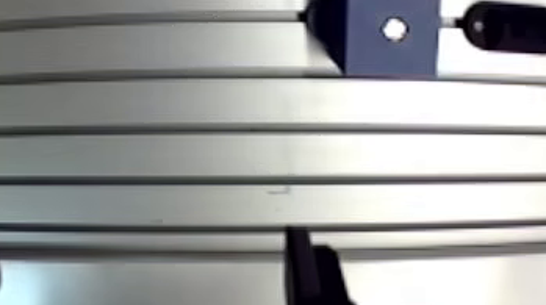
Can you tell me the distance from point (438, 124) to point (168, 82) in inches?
9.82

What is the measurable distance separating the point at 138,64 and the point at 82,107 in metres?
0.066

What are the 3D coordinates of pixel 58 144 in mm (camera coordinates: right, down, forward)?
(-197, -8, 530)

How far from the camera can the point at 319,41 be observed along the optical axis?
51.3cm

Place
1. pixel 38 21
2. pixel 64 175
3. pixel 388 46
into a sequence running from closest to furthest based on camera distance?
pixel 388 46 < pixel 38 21 < pixel 64 175

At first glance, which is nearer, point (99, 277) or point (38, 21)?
point (38, 21)

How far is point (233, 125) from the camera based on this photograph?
0.540 metres

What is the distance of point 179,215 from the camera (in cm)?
55.9

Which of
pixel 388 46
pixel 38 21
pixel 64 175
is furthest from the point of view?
pixel 64 175

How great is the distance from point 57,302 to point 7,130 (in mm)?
182

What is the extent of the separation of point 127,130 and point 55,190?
3.68 inches

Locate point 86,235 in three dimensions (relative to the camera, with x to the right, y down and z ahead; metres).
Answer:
(-0.181, 0.080, 0.562)

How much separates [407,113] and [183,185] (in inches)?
8.49

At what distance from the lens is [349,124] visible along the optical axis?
544mm

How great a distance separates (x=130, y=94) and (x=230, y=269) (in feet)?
0.625

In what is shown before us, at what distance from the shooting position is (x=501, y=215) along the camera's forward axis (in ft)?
1.903

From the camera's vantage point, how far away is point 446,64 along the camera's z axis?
1.729 feet

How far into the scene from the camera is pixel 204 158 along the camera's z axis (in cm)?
54.3

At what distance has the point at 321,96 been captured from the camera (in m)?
0.530

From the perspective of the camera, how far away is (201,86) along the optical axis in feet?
1.710

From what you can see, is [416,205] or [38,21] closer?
[38,21]

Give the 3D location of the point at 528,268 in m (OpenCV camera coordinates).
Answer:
(0.273, 0.121, 0.592)

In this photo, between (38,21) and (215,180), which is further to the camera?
(215,180)
